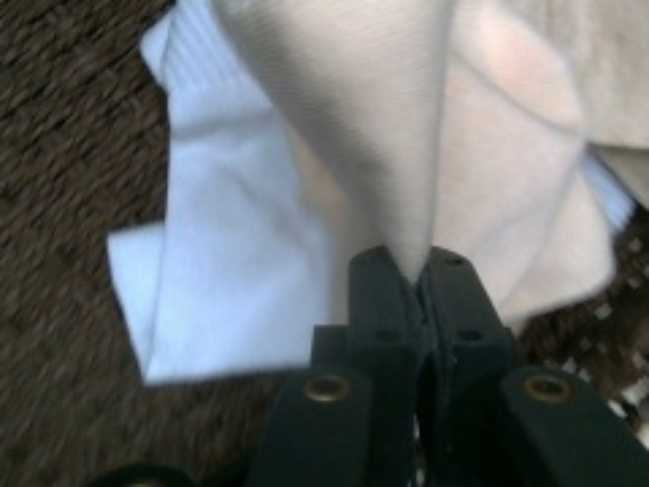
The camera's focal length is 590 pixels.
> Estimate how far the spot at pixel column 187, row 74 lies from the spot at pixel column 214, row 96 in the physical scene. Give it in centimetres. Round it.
1 centimetre
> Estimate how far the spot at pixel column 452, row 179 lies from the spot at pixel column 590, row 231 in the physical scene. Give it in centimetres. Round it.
5 centimetres
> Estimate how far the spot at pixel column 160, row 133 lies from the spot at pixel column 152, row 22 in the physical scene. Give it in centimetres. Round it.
3 centimetres
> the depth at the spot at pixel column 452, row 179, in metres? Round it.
0.14 metres
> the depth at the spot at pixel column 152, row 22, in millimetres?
188 millimetres
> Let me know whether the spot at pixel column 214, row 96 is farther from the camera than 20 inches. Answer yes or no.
No
